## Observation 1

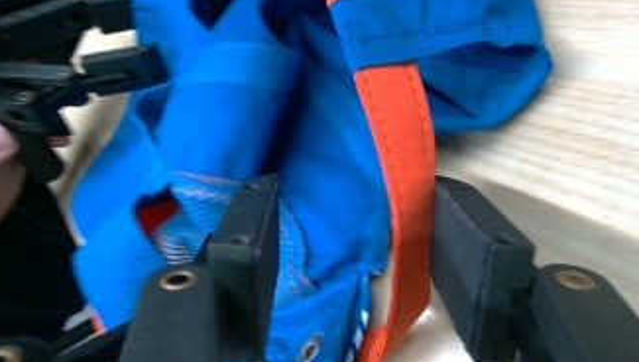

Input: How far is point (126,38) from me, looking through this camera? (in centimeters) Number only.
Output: 32
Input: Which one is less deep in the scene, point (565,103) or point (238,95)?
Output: point (565,103)
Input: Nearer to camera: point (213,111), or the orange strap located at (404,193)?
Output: orange strap located at (404,193)
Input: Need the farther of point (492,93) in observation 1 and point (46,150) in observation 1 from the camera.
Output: point (46,150) in observation 1
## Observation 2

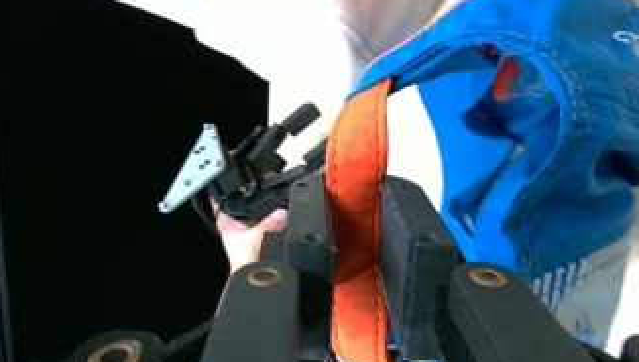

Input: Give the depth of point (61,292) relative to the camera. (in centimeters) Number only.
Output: 112
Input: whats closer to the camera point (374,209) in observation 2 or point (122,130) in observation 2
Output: point (374,209) in observation 2
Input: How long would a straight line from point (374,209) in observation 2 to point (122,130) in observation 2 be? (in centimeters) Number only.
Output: 117
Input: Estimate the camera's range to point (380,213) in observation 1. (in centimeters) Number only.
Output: 14
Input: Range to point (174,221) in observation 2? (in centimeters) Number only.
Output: 127
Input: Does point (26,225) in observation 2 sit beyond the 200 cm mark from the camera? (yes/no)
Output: No
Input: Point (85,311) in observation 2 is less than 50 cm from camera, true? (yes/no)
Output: No
